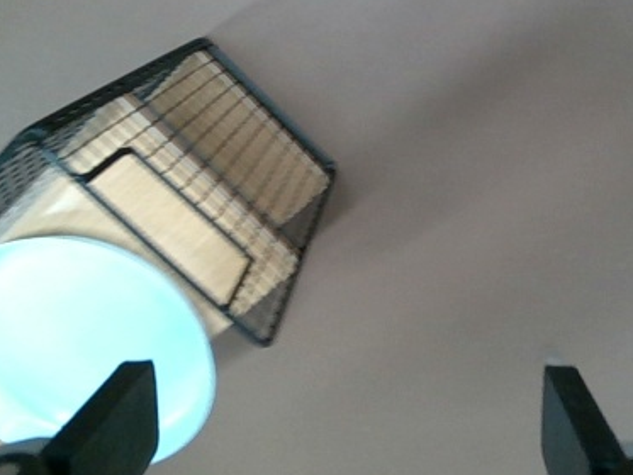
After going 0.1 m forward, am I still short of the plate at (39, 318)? Yes
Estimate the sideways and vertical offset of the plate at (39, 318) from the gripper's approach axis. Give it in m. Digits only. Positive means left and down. [0.227, 0.088]
